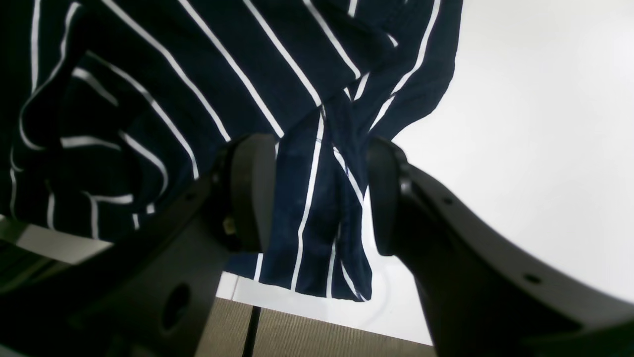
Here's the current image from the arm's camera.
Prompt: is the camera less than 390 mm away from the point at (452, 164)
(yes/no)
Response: Yes.

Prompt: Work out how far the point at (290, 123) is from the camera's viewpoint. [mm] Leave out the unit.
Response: 164

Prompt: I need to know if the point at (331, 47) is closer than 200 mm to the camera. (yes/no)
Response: Yes.

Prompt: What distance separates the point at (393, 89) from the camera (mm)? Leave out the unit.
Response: 164

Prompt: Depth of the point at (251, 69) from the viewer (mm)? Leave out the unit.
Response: 153

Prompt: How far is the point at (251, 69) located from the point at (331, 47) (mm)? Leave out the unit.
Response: 47

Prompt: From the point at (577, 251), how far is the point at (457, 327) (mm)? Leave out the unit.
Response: 225

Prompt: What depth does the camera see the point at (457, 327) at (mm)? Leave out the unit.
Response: 67

